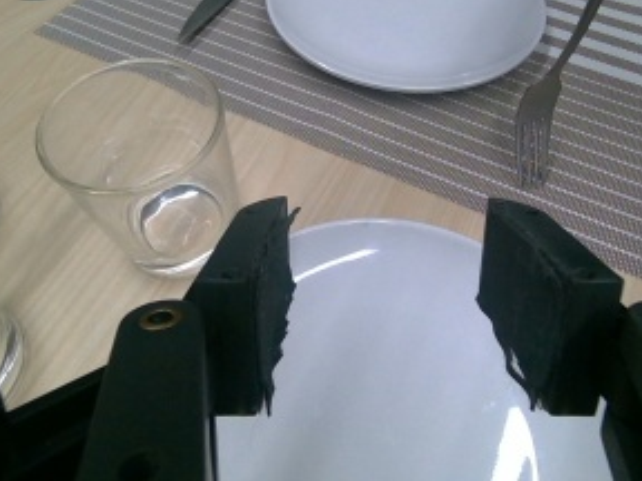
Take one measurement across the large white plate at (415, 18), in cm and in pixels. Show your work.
True span ≈ 19.1 cm
Opposite edges: (273, 18), (545, 18)
Span in the image = 545 − 273 = 272 px
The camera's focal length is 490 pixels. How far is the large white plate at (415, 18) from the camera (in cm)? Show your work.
Distance from the camera = focal length × true span / span in the image = 490 × 19.1 / 272 = 34.4 cm
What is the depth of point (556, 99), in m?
0.318
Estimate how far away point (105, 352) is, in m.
0.229
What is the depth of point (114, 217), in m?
0.193
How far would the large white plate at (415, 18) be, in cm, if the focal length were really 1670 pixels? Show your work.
Distance from the camera = focal length × true span / span in the image = 1670 × 19.1 / 272 = 117.3 cm
